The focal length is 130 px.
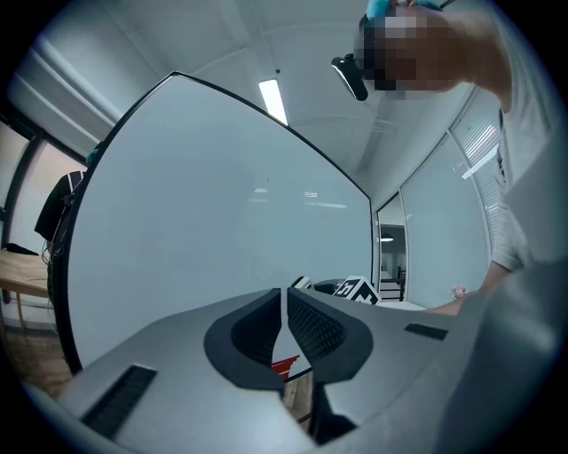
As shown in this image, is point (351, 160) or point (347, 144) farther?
point (351, 160)

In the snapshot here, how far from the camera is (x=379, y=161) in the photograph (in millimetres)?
2215

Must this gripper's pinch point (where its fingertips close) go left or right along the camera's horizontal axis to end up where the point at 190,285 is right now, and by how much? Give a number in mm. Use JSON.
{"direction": "left", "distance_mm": 188}

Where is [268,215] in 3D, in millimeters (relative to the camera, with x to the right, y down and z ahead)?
(-38, -28, 342)

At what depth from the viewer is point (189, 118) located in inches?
9.36

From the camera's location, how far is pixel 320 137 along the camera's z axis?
2212mm

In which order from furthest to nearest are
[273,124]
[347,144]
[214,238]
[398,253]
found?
[347,144] → [398,253] → [273,124] → [214,238]

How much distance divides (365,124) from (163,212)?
109.07 inches

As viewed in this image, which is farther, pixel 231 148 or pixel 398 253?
pixel 398 253

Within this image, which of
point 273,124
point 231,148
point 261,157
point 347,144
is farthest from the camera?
point 347,144

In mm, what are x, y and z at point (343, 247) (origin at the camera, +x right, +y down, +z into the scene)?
(259, 95, 539)

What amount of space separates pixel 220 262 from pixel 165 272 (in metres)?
0.11

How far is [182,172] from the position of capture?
0.23m

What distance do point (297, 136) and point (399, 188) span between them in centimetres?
201.1

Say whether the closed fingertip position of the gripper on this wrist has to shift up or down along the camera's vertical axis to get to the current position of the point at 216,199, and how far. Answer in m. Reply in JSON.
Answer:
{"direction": "up", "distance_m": 0.109}

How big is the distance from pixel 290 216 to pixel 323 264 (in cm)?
21.0

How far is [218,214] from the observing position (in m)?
0.27

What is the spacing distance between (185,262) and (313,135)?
273.4cm

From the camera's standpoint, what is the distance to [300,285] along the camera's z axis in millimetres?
355

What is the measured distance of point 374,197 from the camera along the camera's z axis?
2.52 metres

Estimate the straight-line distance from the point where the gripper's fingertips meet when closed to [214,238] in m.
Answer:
0.21

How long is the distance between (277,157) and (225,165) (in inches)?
6.59

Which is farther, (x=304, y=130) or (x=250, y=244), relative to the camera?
(x=304, y=130)

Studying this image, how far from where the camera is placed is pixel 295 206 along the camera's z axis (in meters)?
0.40

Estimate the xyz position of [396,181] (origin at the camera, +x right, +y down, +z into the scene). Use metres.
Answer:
(1.768, -0.697, 1.675)

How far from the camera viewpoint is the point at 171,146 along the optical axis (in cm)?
21.6

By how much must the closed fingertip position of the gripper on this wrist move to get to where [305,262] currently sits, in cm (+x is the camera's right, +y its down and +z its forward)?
(6.1, 5.8, 28.8)
